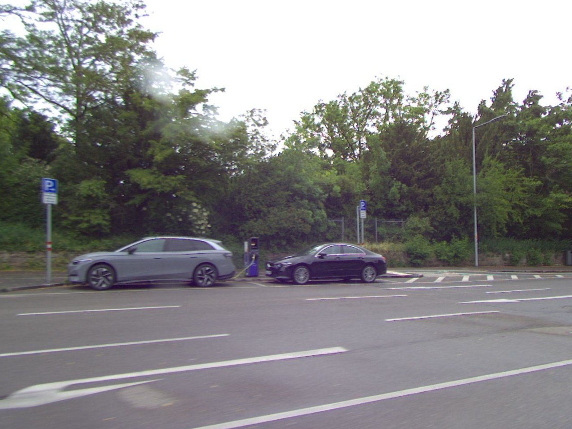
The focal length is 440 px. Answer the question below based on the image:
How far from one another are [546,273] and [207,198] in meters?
16.3

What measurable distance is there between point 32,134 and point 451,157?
25.7 m

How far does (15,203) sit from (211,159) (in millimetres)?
9061

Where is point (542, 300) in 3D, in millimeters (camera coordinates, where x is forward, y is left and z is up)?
(10726, -6425, -2076)

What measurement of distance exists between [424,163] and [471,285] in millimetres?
15263

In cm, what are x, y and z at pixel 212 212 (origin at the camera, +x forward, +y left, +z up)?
(2354, 390, 11)

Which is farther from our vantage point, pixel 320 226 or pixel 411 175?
pixel 411 175

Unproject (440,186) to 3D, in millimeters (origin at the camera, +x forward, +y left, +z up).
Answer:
(26857, -9571, 1629)

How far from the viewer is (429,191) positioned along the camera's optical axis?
1102 inches

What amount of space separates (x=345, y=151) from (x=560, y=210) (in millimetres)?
17043

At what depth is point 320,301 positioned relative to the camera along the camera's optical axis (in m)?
9.77

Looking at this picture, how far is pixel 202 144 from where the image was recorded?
786 inches

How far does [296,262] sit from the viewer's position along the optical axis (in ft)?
49.0

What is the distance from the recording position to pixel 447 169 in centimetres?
2697

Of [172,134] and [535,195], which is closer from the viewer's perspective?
[172,134]

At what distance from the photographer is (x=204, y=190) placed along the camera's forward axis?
22242 mm

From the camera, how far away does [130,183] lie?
820 inches

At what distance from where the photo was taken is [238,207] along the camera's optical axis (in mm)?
23282

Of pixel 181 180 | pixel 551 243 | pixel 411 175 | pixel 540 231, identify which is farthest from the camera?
pixel 540 231

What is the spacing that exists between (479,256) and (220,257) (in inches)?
749

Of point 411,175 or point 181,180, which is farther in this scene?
point 411,175

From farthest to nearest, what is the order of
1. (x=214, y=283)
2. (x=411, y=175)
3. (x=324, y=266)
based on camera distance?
(x=411, y=175) > (x=324, y=266) > (x=214, y=283)

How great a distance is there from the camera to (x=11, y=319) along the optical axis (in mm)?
7573
